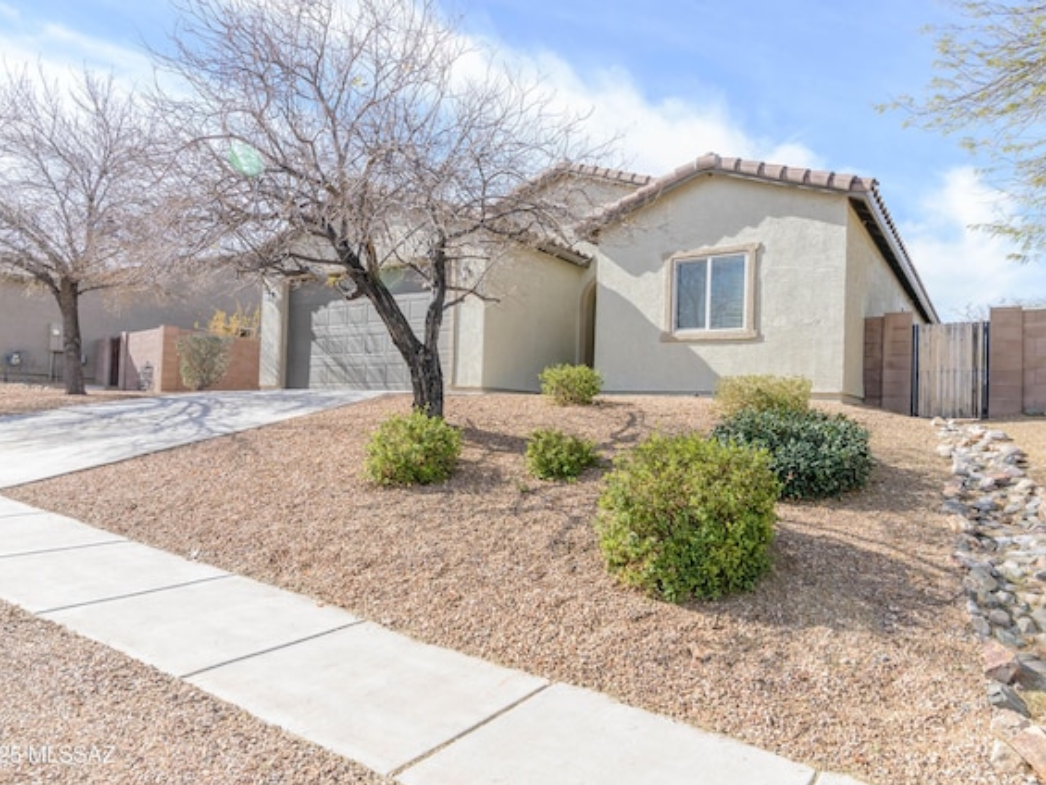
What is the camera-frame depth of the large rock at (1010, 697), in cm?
322.5
